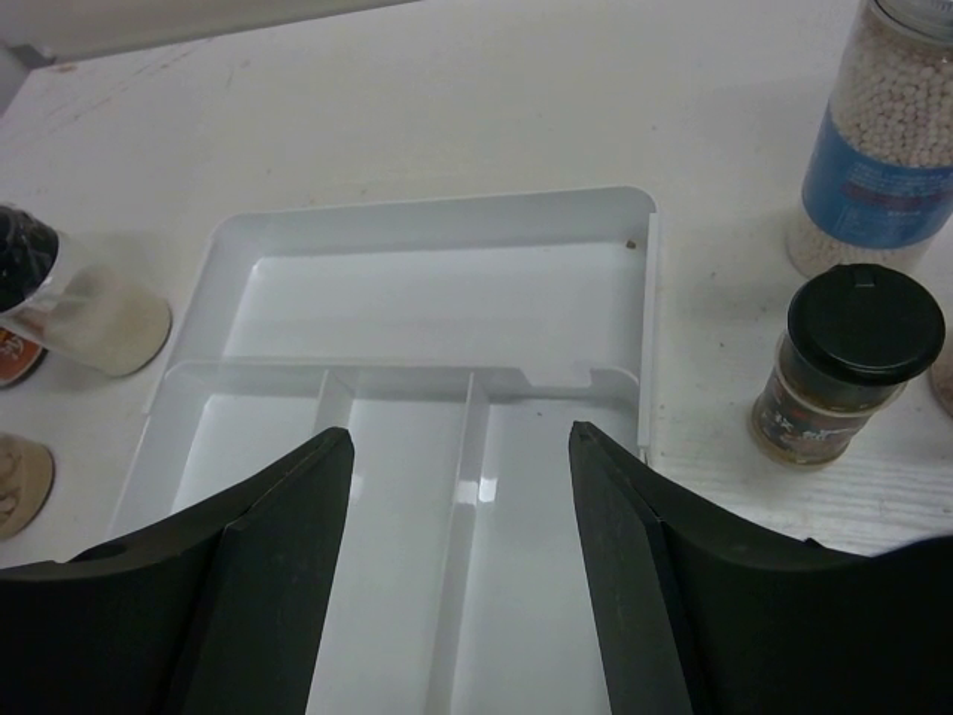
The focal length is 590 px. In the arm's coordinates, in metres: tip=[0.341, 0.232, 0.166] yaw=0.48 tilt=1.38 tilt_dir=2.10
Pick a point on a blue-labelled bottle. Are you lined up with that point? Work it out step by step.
Blue-labelled bottle: pixel (891, 134)
Spot straight below the gripper: (558, 544)
Offset right in the picture ≈ 0.143 m
Offset up in the picture ≈ 0.108 m
Picture right, in the arm's axes = (cos(yaw), sin(yaw)) = (cos(0.48), sin(0.48)) = (0.887, 0.462)
Picture up, in the arm's axes = (-sin(yaw), cos(yaw)) = (-0.462, 0.887)
Move = offset right × picture right + offset up × picture up = 0.143 × (0.887, 0.462) + 0.108 × (-0.462, 0.887) = (0.077, 0.162) m
New position = tip + move = (0.341, 0.232) + (0.077, 0.162) = (0.418, 0.394) m
Distance to move = √(0.077² + 0.162²) = 0.179 m
Lined up (within 0.02 m)? 0.179 ≥ 0.02, so no
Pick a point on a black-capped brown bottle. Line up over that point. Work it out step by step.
Black-capped brown bottle: pixel (849, 365)
Spot straight below the gripper: (558, 544)
Offset right in the picture ≈ 0.106 m
Offset up in the picture ≈ 0.024 m
Picture right, in the arm's axes = (cos(yaw), sin(yaw)) = (cos(0.48), sin(0.48)) = (0.887, 0.462)
Picture up, in the arm's axes = (-sin(yaw), cos(yaw)) = (-0.462, 0.887)
Move = offset right × picture right + offset up × picture up = 0.106 × (0.887, 0.462) + 0.024 × (-0.462, 0.887) = (0.083, 0.070) m
New position = tip + move = (0.341, 0.232) + (0.083, 0.070) = (0.424, 0.302) m
Distance to move = √(0.083² + 0.070²) = 0.109 m
Already lined up (within 0.02 m)? 0.109 ≥ 0.02, so no
